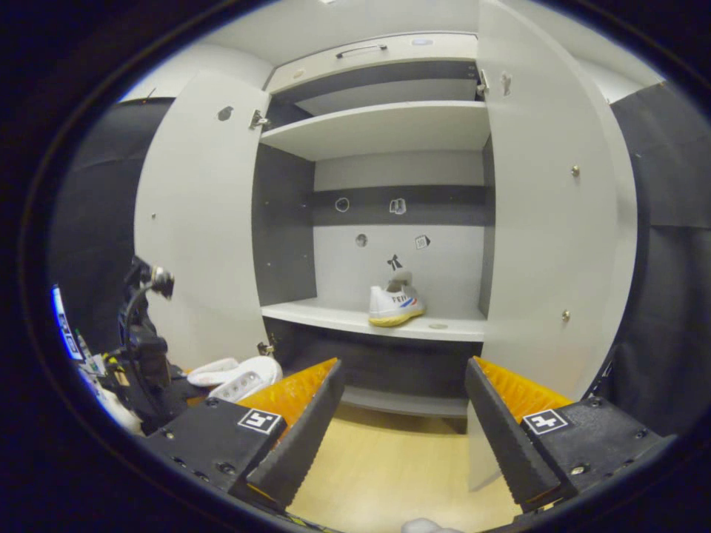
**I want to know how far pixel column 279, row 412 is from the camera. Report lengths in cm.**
8.6cm

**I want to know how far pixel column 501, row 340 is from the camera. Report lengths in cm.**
24.0cm

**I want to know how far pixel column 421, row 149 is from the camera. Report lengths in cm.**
55.6cm

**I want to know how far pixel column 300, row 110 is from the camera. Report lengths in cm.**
55.0cm

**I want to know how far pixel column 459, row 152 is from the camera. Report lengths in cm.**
52.4cm

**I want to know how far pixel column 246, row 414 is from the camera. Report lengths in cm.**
7.3cm

